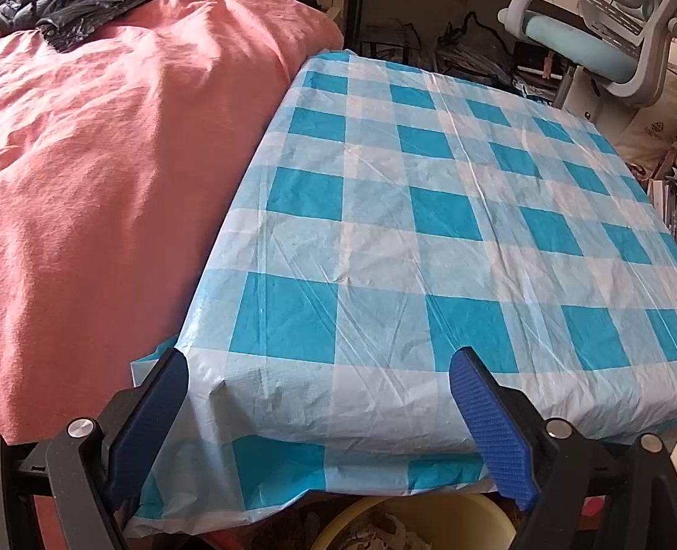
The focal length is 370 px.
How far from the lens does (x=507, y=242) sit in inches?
10.83

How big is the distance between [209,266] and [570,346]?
0.814 ft

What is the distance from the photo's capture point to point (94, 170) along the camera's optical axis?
0.210m

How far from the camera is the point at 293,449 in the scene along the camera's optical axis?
0.197 meters

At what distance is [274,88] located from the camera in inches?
15.45

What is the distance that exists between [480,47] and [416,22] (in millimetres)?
314

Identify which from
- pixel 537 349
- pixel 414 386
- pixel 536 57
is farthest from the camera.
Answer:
pixel 536 57

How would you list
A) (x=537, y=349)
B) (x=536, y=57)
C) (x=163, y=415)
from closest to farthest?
(x=163, y=415)
(x=537, y=349)
(x=536, y=57)

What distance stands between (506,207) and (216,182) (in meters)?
0.250

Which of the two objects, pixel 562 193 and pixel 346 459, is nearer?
pixel 346 459

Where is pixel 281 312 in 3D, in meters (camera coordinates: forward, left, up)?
(0.207, 0.032, -0.021)

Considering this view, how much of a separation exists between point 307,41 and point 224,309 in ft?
1.578

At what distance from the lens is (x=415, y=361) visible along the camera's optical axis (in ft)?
0.643

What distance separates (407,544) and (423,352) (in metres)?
0.444

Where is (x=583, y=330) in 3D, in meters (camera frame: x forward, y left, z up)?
(0.225, -0.179, -0.043)

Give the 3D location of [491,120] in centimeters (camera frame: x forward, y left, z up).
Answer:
(41.7, -20.1, 19.5)

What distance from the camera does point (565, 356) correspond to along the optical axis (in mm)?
208

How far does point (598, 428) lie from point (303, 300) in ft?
0.712

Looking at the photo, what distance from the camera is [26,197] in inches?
6.92

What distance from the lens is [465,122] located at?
400 mm

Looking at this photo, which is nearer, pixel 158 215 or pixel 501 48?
pixel 158 215

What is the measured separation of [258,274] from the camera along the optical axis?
0.222 m

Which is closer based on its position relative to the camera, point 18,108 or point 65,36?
point 18,108
